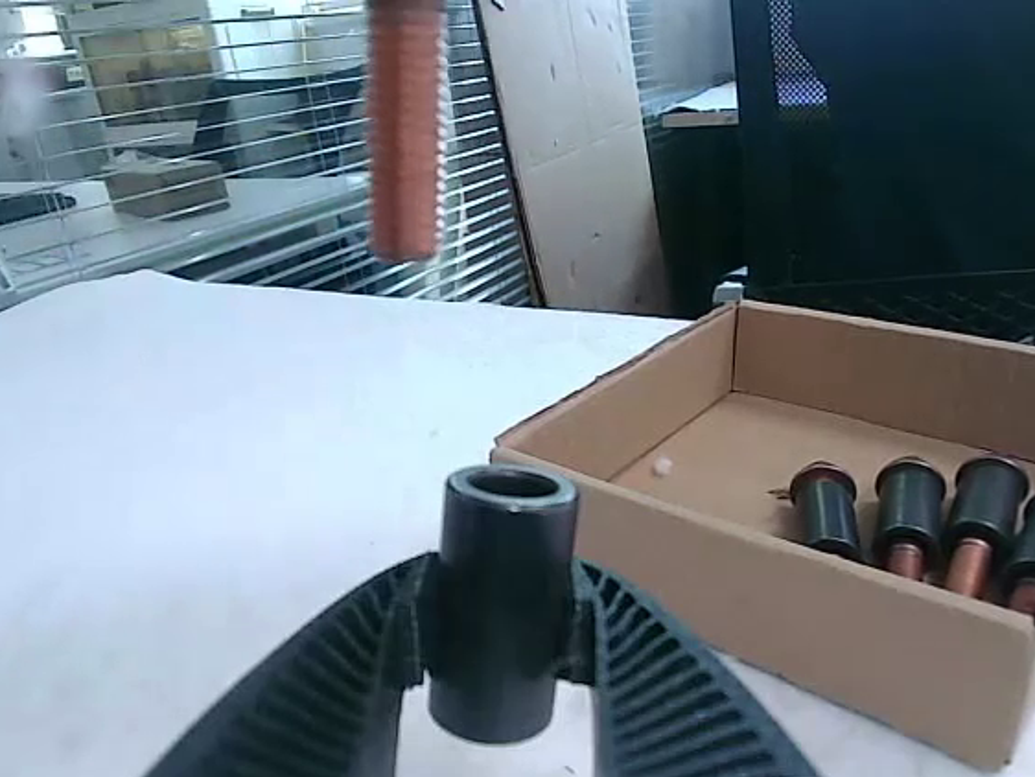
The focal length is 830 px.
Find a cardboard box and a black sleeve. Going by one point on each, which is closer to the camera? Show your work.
Cardboard box: pixel (669, 518), depth ≈ 22.8 cm
Black sleeve: pixel (505, 536), depth ≈ 11.6 cm
Comparison: 11.6 < 22.8
Closer: black sleeve
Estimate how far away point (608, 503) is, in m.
0.24
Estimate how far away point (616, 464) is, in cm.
34.2
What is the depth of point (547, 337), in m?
0.49
